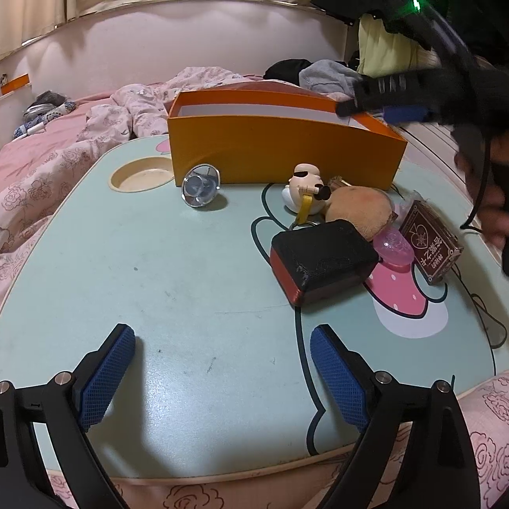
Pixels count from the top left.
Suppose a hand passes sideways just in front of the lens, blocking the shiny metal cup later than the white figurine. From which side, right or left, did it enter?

right

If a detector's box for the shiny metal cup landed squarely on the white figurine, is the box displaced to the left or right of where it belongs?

right

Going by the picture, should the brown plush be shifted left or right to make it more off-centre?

right

